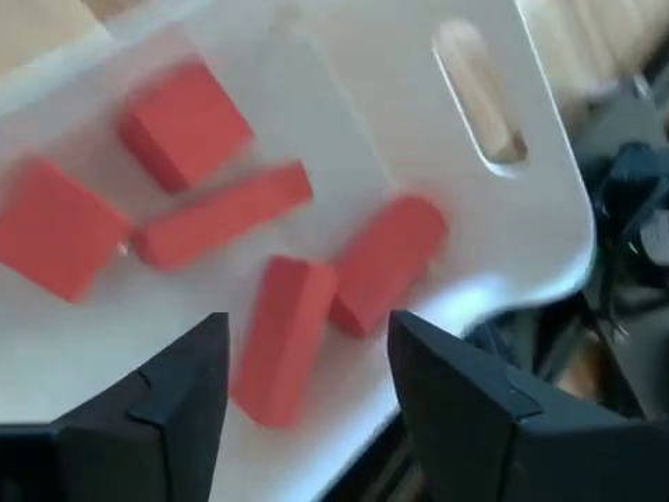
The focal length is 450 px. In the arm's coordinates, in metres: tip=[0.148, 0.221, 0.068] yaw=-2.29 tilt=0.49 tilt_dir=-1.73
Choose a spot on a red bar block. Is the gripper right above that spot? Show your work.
Red bar block: at (381, 265)
Where the gripper would land: (212, 277)
Gap right in the image ≈ 0.065 m
Gap up in the image ≈ 0.004 m
Image right, in the arm's axes = (cos(yaw), sin(yaw)) = (cos(-2.29), sin(-2.29)) = (-0.659, -0.752)
Image up, in the arm's axes = (-sin(yaw), cos(yaw)) = (0.752, -0.659)
Move = gap right * image right + gap up * image up = 0.065 * (-0.659, -0.752) + 0.004 * (0.752, -0.659) = (-0.040, -0.052) m
Target = tip + move = (0.148, 0.221) + (-0.040, -0.052) = (0.108, 0.169) m
Distance to move = sqrt((-0.040)^2 + (-0.052)^2) = 0.066 m
Lined up (within 0.02 m)? 0.066 >= 0.02, so no
